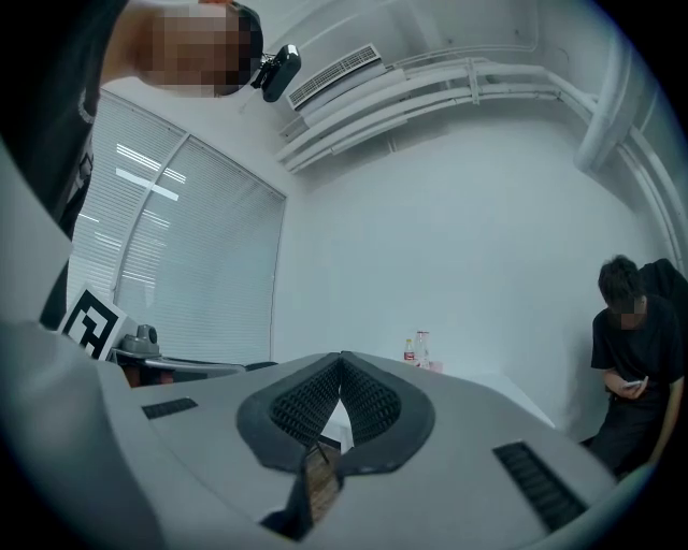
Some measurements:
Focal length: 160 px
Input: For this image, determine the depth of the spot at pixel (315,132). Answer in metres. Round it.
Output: Approximately 1.28 m.
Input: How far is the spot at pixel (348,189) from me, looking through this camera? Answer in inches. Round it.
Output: The camera is 61 in from the spot at pixel (348,189).
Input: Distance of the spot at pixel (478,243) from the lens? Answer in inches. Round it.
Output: Looks like 33 in.
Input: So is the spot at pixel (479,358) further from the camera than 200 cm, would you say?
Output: No.
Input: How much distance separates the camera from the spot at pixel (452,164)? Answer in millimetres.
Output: 1031 mm.
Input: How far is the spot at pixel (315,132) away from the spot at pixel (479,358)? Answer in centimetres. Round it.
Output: ~221 cm
